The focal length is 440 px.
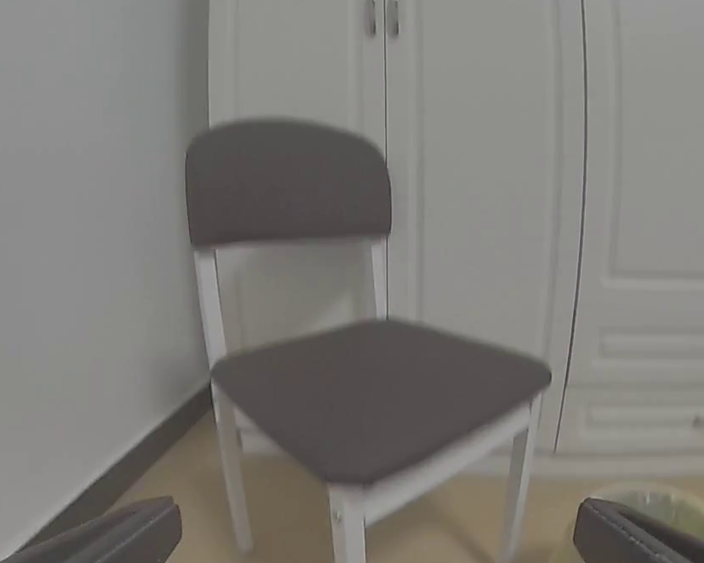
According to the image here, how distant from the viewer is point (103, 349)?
907 mm

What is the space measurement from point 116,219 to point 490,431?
899mm

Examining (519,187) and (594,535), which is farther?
(519,187)

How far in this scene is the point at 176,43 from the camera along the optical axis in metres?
1.090

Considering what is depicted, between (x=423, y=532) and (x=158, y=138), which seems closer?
(x=423, y=532)

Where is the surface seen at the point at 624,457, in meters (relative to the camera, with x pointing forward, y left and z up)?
(0.896, -0.655, -0.425)

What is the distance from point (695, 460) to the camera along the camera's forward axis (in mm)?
854

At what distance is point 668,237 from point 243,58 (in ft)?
3.212

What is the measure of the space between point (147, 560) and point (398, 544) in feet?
2.823

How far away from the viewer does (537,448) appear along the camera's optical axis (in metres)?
0.935

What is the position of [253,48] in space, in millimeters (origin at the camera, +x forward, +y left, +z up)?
(874, 215, 504)

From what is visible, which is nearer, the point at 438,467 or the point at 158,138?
the point at 438,467

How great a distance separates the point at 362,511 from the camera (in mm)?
407

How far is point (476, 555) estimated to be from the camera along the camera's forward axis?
2.424 feet

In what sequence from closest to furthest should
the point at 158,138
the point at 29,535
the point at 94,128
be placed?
the point at 29,535 → the point at 94,128 → the point at 158,138

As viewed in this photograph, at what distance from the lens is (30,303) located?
0.715m

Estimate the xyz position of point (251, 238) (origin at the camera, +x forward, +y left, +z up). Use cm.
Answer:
(66.1, 15.4, 6.6)

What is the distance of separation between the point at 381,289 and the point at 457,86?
43.2cm

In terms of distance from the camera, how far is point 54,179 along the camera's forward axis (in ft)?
2.487

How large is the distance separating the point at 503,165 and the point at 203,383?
1.059m

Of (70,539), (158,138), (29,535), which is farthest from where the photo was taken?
(158,138)

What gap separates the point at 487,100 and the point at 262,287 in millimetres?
625

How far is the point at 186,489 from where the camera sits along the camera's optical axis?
0.961 metres
